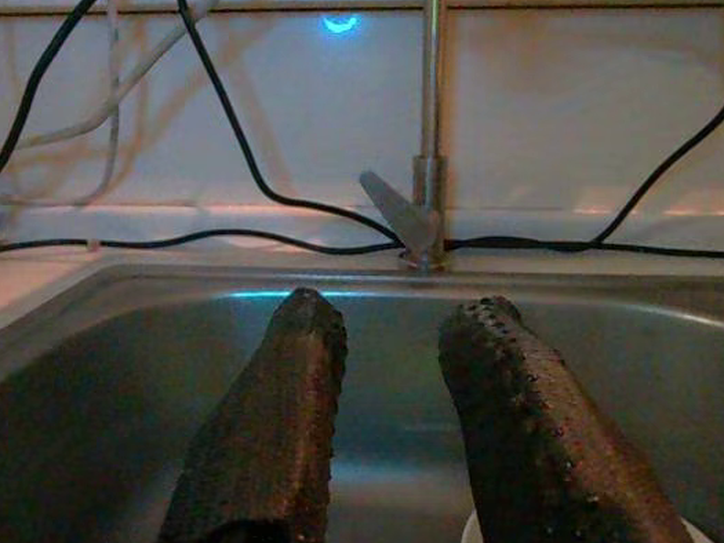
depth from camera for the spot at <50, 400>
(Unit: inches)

12.6 in.

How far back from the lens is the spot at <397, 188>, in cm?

47.4 cm.

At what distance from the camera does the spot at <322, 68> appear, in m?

0.446 m.

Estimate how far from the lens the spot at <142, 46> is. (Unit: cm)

44.7 cm.

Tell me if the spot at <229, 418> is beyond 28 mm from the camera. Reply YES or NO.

YES.

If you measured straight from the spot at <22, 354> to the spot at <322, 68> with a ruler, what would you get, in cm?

29.8 cm.

